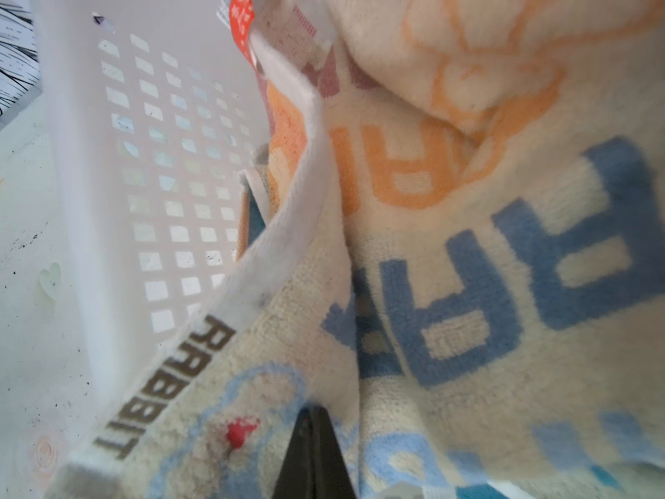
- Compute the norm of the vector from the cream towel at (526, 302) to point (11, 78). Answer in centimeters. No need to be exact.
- Approximately 48 centimeters
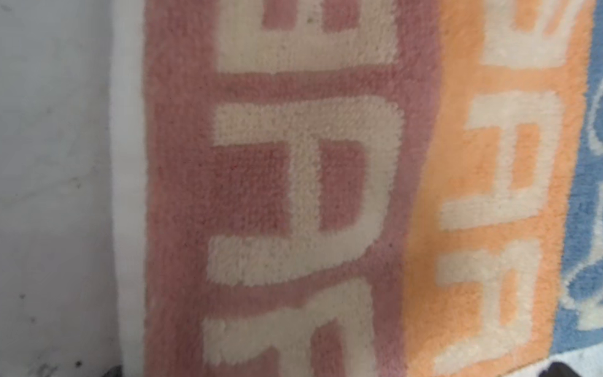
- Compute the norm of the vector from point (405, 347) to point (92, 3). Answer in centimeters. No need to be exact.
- Approximately 11 centimeters
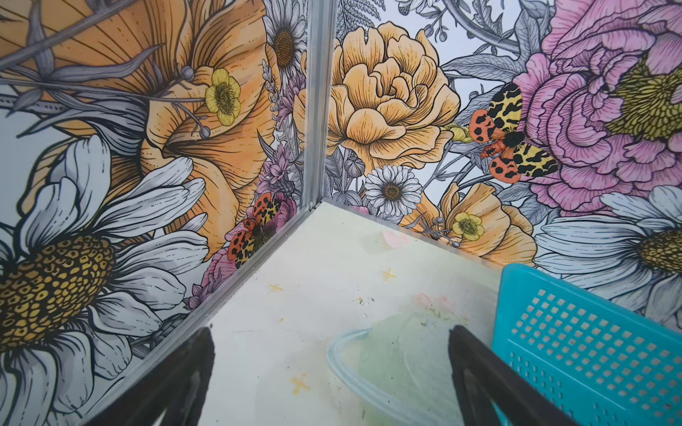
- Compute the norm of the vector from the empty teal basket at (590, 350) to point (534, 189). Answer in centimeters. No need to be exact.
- Approximately 23 centimeters
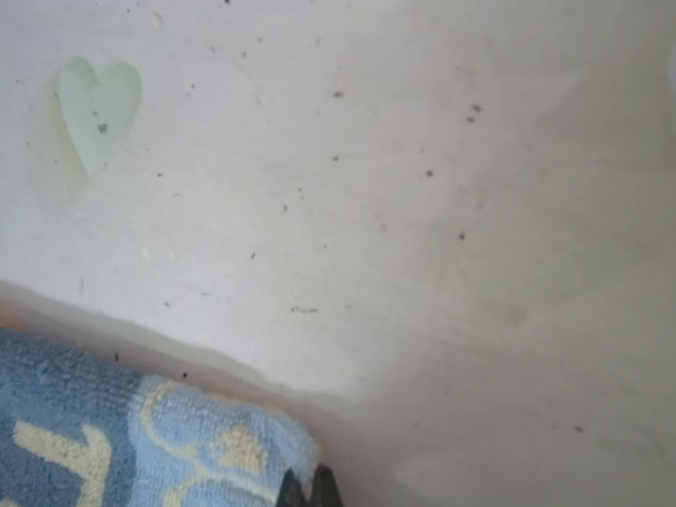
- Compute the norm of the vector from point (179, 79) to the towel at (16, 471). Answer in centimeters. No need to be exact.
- Approximately 13 centimeters
